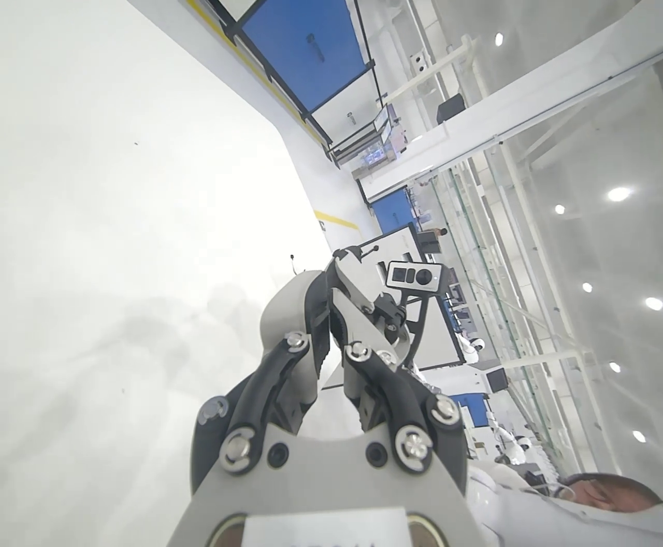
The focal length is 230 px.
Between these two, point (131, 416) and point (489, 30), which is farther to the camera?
point (489, 30)

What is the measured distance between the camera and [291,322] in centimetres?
9.9

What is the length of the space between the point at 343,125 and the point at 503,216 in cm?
293.6

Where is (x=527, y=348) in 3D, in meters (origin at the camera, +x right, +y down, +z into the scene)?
(3.451, 1.197, 3.956)

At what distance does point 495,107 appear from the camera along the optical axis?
92.75 inches

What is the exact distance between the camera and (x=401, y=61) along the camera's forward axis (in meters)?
3.330

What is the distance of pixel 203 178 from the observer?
30.1cm

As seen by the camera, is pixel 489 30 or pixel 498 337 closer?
pixel 489 30

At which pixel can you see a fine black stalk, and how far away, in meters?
(292, 263), 0.433 meters

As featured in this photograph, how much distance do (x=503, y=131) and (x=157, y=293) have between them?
10.756 feet

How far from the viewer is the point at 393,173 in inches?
115.22

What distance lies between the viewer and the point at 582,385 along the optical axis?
3.629 metres

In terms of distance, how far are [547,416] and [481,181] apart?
411.2cm

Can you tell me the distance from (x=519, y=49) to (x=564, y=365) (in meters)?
4.442

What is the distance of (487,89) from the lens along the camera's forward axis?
3.240 metres

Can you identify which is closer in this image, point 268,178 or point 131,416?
point 131,416

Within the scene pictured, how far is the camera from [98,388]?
0.505ft

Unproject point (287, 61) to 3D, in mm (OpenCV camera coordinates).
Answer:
(-311, -1802, 1925)
